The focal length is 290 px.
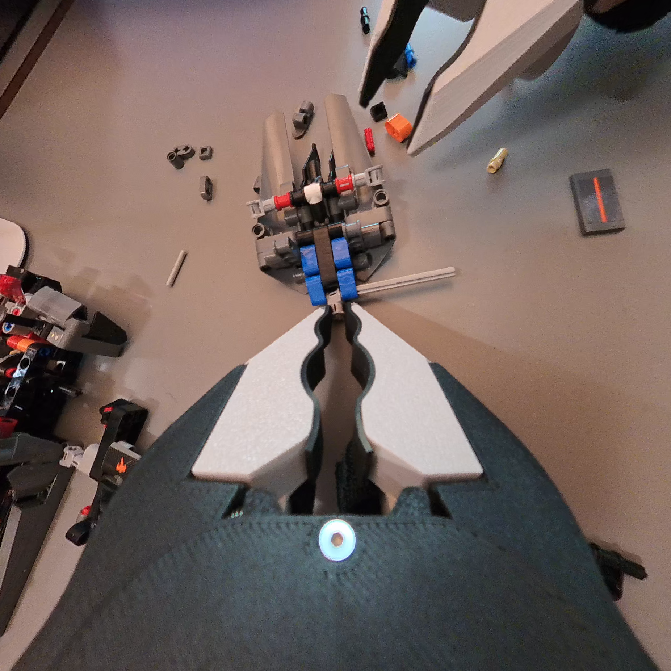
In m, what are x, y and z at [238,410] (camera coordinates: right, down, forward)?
(-0.026, 0.020, 0.078)

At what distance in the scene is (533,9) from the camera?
0.090 metres

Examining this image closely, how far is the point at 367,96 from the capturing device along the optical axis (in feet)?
0.459

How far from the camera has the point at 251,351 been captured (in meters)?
0.161

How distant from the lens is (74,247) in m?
0.208

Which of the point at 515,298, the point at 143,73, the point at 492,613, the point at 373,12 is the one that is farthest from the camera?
the point at 143,73

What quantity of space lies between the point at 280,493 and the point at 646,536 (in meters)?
0.140

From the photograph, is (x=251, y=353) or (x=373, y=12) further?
(x=373, y=12)

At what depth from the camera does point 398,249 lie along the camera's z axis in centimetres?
15.6

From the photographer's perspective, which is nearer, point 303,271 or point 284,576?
point 284,576

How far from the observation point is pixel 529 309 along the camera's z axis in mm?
135

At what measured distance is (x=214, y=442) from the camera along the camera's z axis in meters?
0.070

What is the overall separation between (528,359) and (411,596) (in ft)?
0.390

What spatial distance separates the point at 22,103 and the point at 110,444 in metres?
0.330

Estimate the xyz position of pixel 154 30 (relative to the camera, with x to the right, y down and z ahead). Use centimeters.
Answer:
(-14.9, -25.1, 24.4)

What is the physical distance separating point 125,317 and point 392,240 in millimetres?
168

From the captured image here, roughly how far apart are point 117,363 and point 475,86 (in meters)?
0.224

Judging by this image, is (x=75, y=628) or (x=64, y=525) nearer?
(x=75, y=628)

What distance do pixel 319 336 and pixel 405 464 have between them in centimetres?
5.6

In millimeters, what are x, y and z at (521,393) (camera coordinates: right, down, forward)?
(82, 26, 128)

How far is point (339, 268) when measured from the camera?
14.7 centimetres

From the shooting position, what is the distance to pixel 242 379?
0.292ft

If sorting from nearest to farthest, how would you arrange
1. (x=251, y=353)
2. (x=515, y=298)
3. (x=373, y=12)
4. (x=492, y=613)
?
(x=492, y=613) < (x=515, y=298) < (x=251, y=353) < (x=373, y=12)
